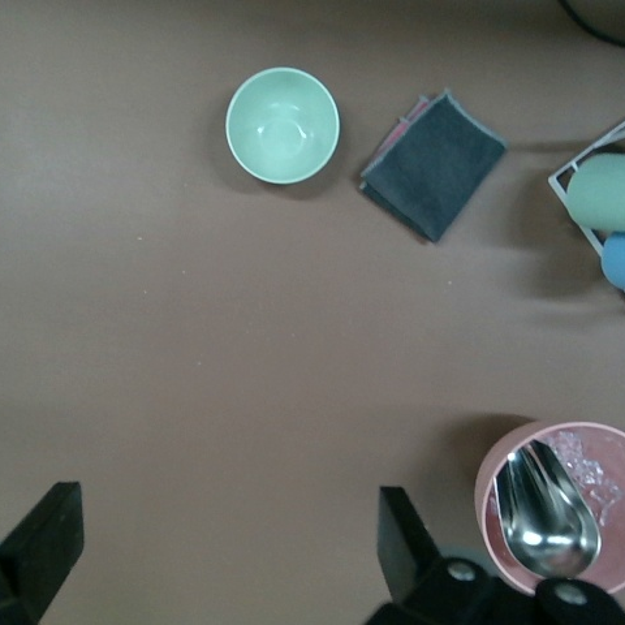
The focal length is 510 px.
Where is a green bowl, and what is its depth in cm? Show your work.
Pixel: (283, 117)
Edge pixels: (256, 176), (308, 74)
Apparent size = sqrt((308 - 256)^2 + (176 - 74)^2) = 114 px
Actual size: about 12.0 cm
Depth = focal length * actual size / apparent size = 510 * 12.0 / 114 = 53.7 cm
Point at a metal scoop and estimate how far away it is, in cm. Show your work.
Pixel: (548, 526)
Edge pixels: (505, 537), (579, 493)
Apparent size = sqrt((579 - 505)^2 + (537 - 493)^2) = 86 px
Actual size: about 10.2 cm
Depth = focal length * actual size / apparent size = 510 * 10.2 / 86 = 60.5 cm
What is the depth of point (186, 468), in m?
0.624
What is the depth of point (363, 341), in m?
0.607
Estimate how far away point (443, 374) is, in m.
0.609
